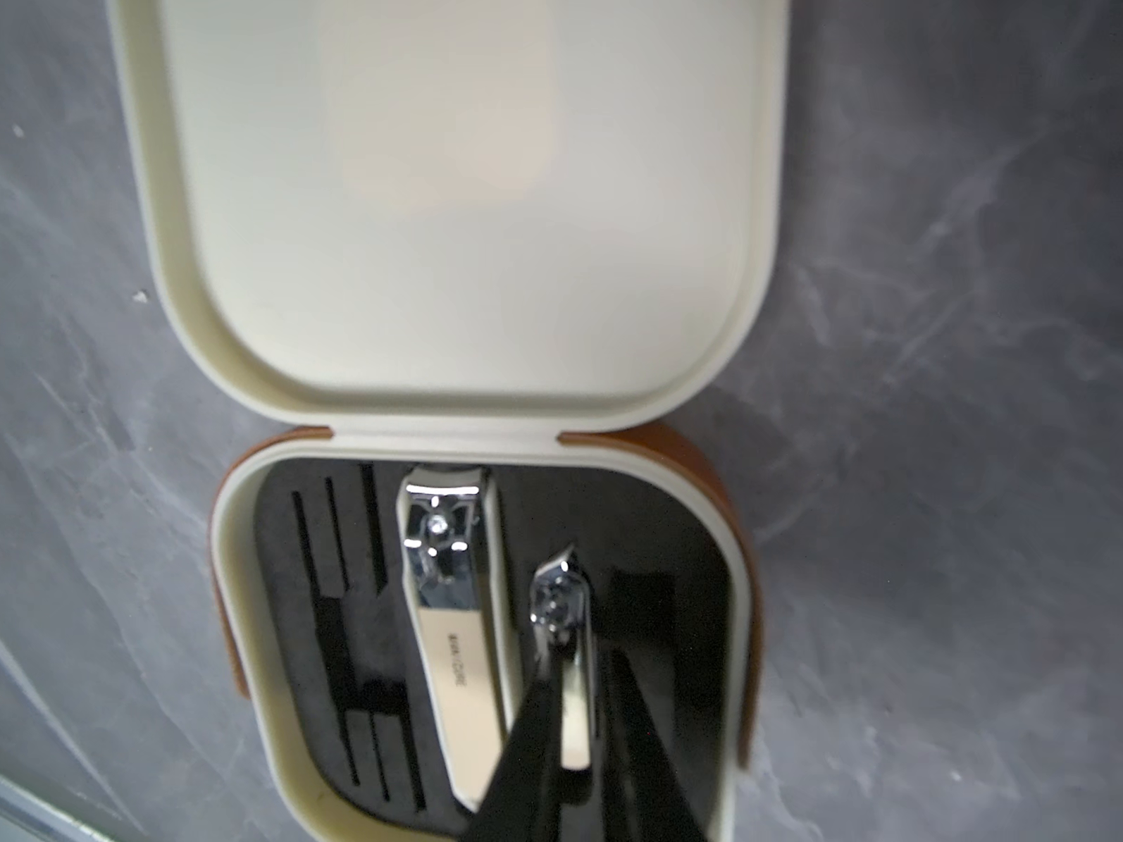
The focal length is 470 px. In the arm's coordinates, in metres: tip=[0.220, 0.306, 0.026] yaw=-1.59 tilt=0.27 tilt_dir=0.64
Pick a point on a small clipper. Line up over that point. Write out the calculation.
Small clipper: at (562, 605)
Spot straight below the gripper: (559, 683)
Offset right in the picture ≈ 0.001 m
Offset up in the picture ≈ 0.016 m
Picture right, in the arm's axes = (cos(yaw), sin(yaw)) = (cos(-1.59), sin(-1.59)) = (-0.019, -1.000)
Picture up, in the arm's axes = (-sin(yaw), cos(yaw)) = (1.000, -0.019)
Move = offset right * picture right + offset up * picture up = 0.001 * (-0.019, -1.000) + 0.016 * (1.000, -0.019) = (0.016, -0.001) m
Target = tip + move = (0.220, 0.306) + (0.016, -0.001) = (0.236, 0.305) m
Distance to move = sqrt(0.016^2 + (-0.001)^2) = 0.016 m
Lined up already (within 0.02 m)? 0.016 < 0.02, so yes
